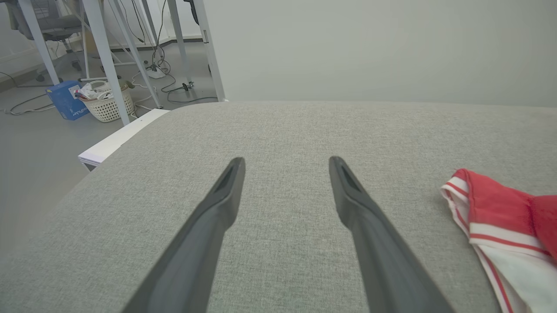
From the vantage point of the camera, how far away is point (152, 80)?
1777mm

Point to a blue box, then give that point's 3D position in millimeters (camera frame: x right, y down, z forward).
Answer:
(65, 99), at (-1326, -303, 1258)

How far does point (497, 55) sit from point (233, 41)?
2.189 feet

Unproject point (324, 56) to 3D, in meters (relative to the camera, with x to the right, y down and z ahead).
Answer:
(0.123, -0.251, 0.573)

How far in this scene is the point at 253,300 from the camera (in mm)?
156

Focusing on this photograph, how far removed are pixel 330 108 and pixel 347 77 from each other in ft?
0.876

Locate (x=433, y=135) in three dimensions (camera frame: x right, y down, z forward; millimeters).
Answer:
(210, -17, 285)

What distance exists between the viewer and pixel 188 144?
32.2 cm

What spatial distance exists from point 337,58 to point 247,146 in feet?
1.357

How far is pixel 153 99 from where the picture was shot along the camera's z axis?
4.628 ft

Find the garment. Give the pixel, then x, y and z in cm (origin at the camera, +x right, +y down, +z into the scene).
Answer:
(492,208), at (17.3, 4.9, 16.5)

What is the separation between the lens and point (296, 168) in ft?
0.835

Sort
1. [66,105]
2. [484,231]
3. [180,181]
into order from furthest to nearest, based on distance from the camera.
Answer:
[66,105] → [180,181] → [484,231]

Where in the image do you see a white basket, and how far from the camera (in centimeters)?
[108, 104], 118.4 centimeters

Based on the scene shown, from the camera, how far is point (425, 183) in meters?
0.220

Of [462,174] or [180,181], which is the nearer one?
[462,174]

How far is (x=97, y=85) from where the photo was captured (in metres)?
1.301

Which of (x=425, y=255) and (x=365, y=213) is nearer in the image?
(x=365, y=213)

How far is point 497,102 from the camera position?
54.2cm

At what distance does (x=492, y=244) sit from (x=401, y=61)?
19.96 inches
